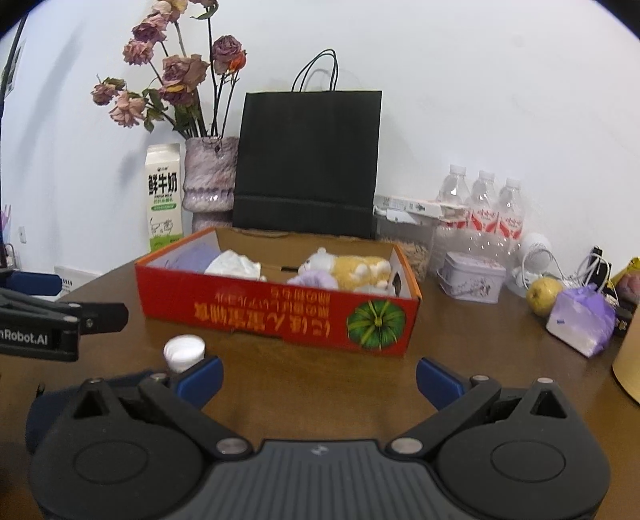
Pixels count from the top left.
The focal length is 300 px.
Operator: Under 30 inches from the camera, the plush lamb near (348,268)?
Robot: yes
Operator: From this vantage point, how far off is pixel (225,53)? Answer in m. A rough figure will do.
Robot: I'd estimate 0.34 meters.
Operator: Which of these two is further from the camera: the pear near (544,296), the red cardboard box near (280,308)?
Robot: the pear
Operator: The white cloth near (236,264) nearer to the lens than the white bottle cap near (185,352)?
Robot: no
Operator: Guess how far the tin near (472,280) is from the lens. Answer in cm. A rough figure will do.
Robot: Maybe 45 centimeters.
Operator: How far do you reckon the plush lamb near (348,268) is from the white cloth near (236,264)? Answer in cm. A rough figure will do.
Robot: Just about 15 centimeters.
